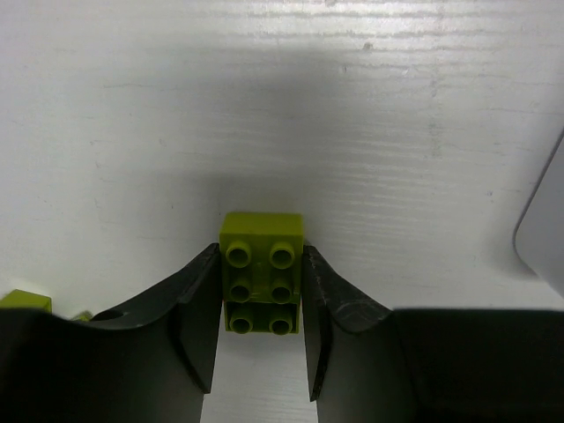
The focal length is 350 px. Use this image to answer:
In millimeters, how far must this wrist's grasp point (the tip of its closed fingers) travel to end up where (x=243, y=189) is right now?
29

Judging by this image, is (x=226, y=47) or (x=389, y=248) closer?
(x=226, y=47)

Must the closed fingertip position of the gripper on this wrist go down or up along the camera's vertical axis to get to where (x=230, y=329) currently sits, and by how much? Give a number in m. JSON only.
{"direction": "down", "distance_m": 0.032}

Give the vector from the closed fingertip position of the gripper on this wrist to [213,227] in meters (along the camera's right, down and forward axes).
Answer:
(-0.021, -0.011, 0.001)

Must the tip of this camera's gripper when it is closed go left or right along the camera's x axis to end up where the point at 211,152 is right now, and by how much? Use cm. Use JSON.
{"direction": "left", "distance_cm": 2.0}

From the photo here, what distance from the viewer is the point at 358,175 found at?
136mm

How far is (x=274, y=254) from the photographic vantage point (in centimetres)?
13.0

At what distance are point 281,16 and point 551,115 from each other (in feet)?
0.331

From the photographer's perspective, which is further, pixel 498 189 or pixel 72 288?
pixel 72 288

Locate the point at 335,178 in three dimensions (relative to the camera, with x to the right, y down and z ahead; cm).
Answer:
(2.4, -1.4, 13.7)

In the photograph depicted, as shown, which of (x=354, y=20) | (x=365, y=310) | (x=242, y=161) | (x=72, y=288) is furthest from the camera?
(x=72, y=288)

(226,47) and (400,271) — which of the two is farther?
(400,271)

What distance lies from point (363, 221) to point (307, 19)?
7.8cm

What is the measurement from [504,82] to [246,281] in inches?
4.59

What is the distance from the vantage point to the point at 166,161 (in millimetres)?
140

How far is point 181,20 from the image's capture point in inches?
4.71

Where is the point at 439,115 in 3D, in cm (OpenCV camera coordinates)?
(6.0, -3.6, 12.5)

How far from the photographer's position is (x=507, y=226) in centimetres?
13.9

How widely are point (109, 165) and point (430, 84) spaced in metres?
0.128

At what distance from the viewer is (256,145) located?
13.5 cm

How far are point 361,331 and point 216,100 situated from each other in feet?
0.360

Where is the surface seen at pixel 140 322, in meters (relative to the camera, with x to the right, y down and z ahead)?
(-0.027, 0.021, 0.068)

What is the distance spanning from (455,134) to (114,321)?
0.125m

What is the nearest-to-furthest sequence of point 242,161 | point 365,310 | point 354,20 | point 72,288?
1. point 365,310
2. point 354,20
3. point 242,161
4. point 72,288

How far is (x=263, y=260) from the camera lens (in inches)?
5.19

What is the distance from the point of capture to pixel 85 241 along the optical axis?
6.27 inches

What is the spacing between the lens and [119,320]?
0.224ft
